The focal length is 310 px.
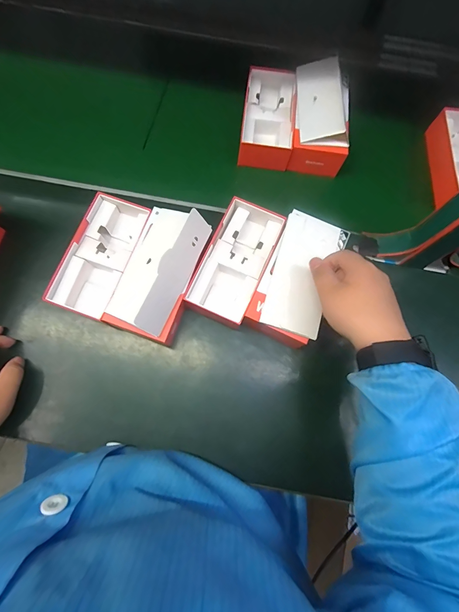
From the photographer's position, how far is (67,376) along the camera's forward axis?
45.3 centimetres

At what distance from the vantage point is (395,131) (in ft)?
1.905

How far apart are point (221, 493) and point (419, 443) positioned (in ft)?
0.753

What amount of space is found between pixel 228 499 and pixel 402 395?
0.236m

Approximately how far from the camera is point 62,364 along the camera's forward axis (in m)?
0.456

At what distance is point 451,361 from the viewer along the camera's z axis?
51.1 cm

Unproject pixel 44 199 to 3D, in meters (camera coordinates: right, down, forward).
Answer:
(-0.320, -0.185, 0.527)

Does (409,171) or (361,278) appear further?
(409,171)

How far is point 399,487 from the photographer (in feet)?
0.915

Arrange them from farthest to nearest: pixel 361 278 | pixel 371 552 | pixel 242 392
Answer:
1. pixel 242 392
2. pixel 361 278
3. pixel 371 552

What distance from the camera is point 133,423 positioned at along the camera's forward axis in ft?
1.436

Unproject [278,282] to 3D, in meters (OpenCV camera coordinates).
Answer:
(0.067, -0.033, 0.431)

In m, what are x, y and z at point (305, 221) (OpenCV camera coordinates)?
(0.109, -0.124, 0.451)

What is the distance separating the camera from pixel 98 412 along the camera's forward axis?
0.440 meters

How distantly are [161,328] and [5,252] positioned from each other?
0.321 meters

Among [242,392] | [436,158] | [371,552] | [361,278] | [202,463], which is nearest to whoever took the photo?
[371,552]

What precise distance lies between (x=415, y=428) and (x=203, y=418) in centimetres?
25.8

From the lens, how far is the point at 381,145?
0.574m

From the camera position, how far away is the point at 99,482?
11.64 inches

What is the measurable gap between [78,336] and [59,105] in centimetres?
131.0

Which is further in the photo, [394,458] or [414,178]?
[414,178]

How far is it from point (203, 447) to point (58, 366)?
0.240 metres

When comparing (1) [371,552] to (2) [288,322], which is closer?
(1) [371,552]
